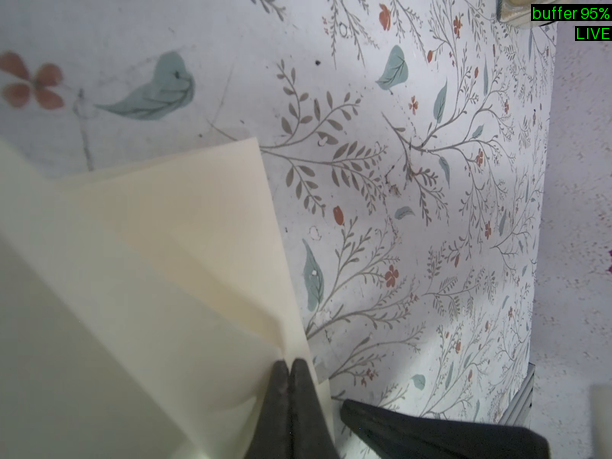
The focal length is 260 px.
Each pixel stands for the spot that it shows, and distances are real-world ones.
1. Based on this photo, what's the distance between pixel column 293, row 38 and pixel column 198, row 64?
About 0.044 m.
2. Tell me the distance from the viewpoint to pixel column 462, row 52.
About 0.209 m.
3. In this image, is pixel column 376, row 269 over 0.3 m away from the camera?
No.
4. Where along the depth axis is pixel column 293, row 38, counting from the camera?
About 0.104 m.
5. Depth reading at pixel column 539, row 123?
About 0.398 m.
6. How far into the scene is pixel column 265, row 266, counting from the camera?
About 0.102 m.
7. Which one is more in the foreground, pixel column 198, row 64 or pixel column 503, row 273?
Pixel column 198, row 64.
